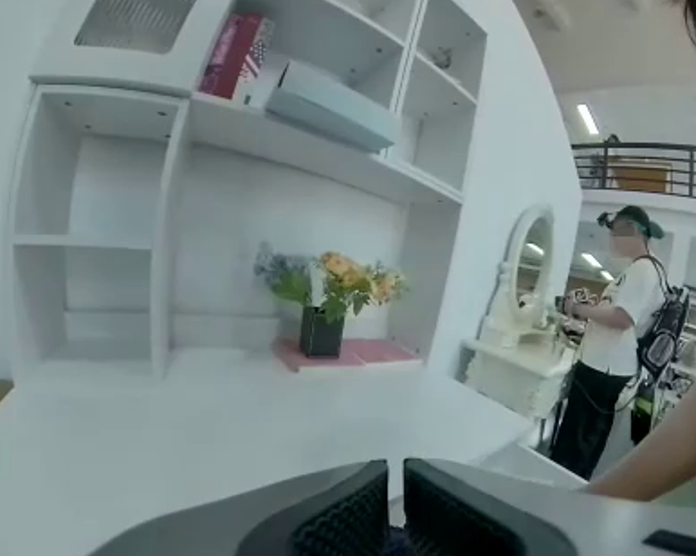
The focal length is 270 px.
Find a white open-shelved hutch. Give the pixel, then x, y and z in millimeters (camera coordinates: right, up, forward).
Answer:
[174,201], at (-339, 158, 507)

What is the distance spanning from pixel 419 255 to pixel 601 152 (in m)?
4.506

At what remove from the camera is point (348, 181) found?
2.619ft

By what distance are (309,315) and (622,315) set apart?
130.1cm

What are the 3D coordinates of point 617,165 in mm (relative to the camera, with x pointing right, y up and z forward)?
(3851, 1930, 2871)

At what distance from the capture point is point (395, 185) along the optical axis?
2.456 feet

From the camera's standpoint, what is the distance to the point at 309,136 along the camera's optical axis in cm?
54.7

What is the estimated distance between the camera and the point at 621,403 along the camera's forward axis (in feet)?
2.691

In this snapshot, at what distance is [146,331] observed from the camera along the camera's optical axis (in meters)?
0.594

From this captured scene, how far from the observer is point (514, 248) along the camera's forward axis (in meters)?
1.295

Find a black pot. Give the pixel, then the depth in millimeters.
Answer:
[325,309], 612 millimeters

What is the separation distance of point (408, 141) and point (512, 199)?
73.5 cm

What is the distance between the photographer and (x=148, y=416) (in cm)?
34.7

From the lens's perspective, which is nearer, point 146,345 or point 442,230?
point 146,345

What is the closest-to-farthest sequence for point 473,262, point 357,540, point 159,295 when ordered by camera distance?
point 357,540 < point 159,295 < point 473,262

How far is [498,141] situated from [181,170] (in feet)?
4.154

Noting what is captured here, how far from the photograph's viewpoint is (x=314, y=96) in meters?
0.445

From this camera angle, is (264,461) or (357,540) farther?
(264,461)

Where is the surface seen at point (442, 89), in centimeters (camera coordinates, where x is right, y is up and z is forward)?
(25.0, 55.8, 70.9)
